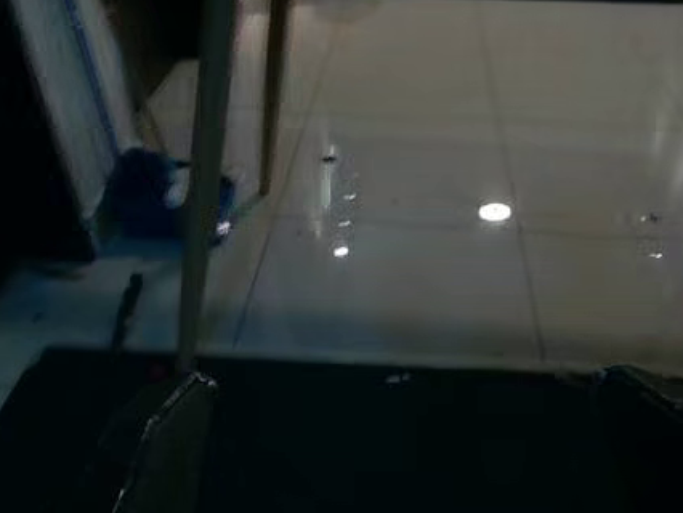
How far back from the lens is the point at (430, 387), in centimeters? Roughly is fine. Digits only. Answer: 110
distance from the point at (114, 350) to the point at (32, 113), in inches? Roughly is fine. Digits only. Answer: 17
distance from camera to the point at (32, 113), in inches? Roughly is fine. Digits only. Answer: 47
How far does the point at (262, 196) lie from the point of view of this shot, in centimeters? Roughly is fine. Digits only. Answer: 160
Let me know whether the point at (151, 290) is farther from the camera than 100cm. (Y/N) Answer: Y
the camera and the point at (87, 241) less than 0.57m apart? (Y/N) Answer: N
